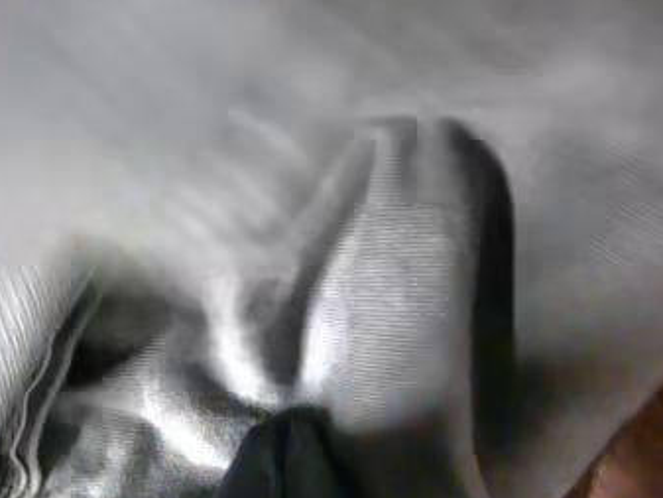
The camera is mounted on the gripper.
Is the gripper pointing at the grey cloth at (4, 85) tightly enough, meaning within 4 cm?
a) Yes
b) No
b
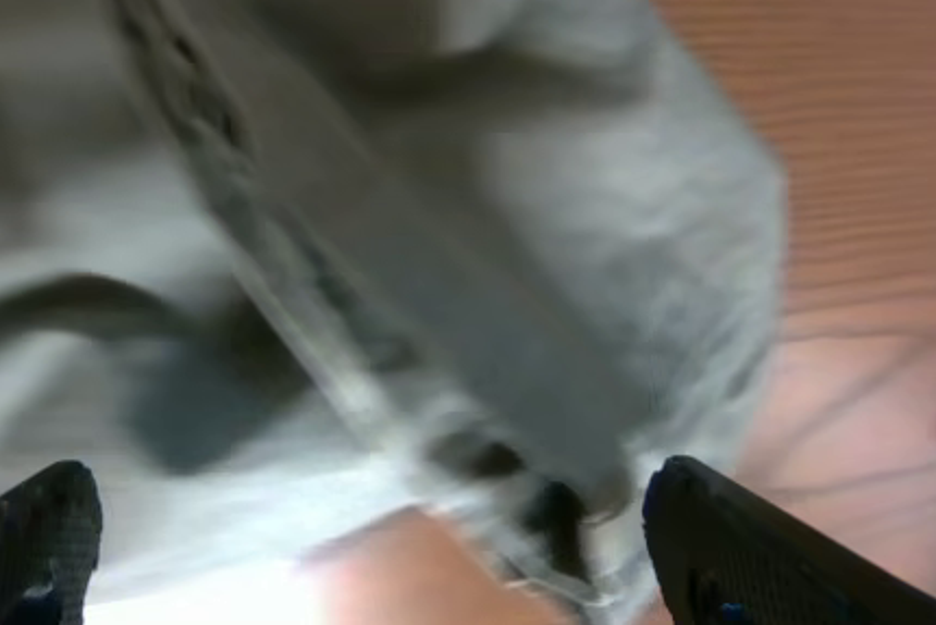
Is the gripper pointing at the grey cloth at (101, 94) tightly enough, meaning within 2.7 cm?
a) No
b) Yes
a
